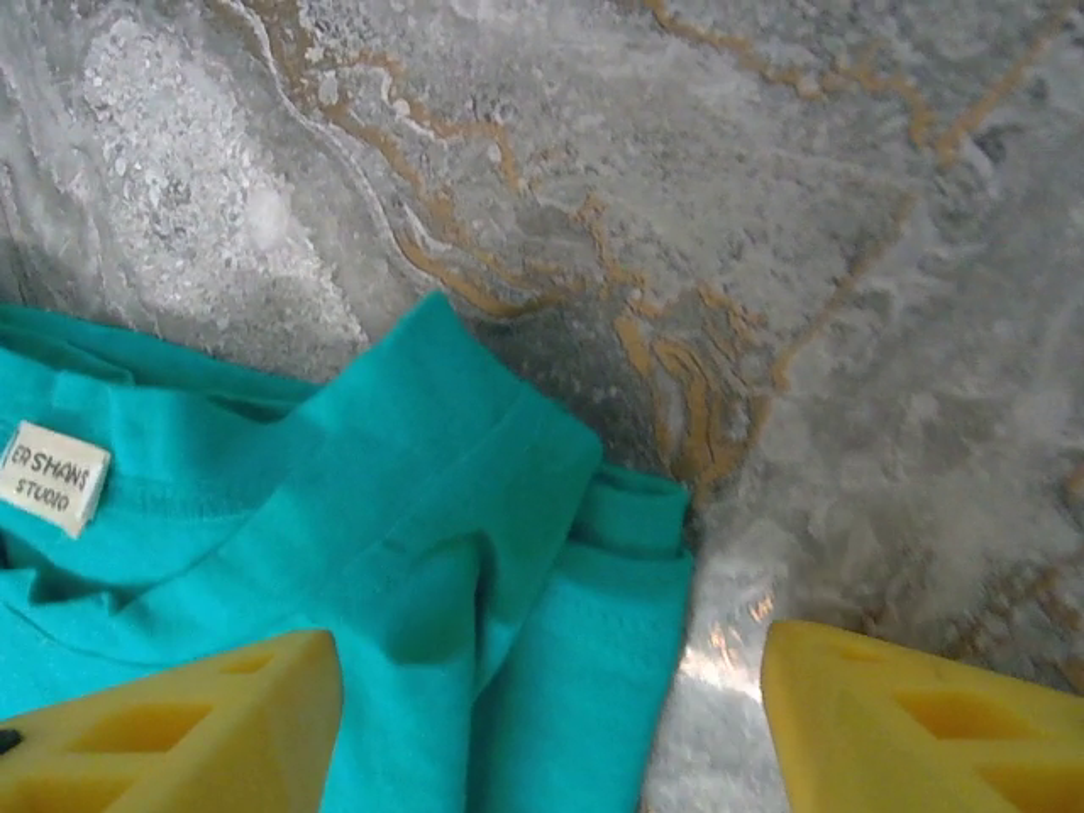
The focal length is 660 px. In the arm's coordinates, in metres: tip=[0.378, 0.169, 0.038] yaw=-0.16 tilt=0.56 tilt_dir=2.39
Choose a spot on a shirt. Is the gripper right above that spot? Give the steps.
Shirt: at (425, 508)
Where the gripper would land: (580, 628)
Error right in the image ≈ -0.019 m
Error up in the image ≈ 0.019 m
Image right, in the arm's axes = (cos(yaw), sin(yaw)) = (cos(-0.16), sin(-0.16)) = (0.987, -0.159)
Image up, in the arm's axes = (-sin(yaw), cos(yaw)) = (0.159, 0.987)
Move = error right × image right + error up × image up = -0.019 × (0.987, -0.159) + 0.019 × (0.159, 0.987) = (-0.016, 0.022) m
New position = tip + move = (0.378, 0.169) + (-0.016, 0.022) = (0.362, 0.191) m
Length of the move = √((-0.016)² + 0.022²) = 0.027 m
Lined up (within 0.02 m)? 0.027 ≥ 0.02, so no
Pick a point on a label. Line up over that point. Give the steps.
Label: at (51, 478)
Where the gripper would land: (580, 628)
Error right in the image ≈ -0.104 m
Error up in the image ≈ 0.018 m
Image right, in the arm's axes = (cos(yaw), sin(yaw)) = (cos(-0.16), sin(-0.16)) = (0.987, -0.159)
Image up, in the arm's axes = (-sin(yaw), cos(yaw)) = (0.159, 0.987)
Move = error right × image right + error up × image up = -0.104 × (0.987, -0.159) + 0.018 × (0.159, 0.987) = (-0.100, 0.034) m
New position = tip + move = (0.378, 0.169) + (-0.100, 0.034) = (0.278, 0.203) m
Length of the move = √((-0.100)² + 0.034²) = 0.106 m
Lined up before moving (within 0.02 m)? 0.106 ≥ 0.02, so no
